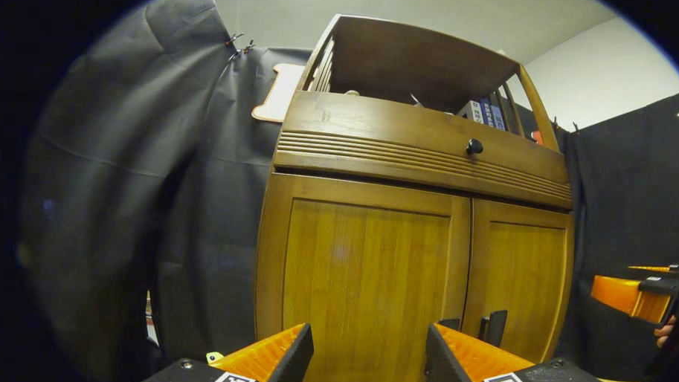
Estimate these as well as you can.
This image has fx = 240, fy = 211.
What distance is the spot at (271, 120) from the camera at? Approximately 81.4 centimetres.
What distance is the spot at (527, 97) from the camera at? Approximately 47.8 centimetres.
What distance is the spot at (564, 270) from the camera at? Approximately 28.2 centimetres.
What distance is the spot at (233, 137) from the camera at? Approximately 77.0 centimetres.
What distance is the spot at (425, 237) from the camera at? Approximately 28.3 centimetres.
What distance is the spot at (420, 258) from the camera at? Approximately 27.6 centimetres.
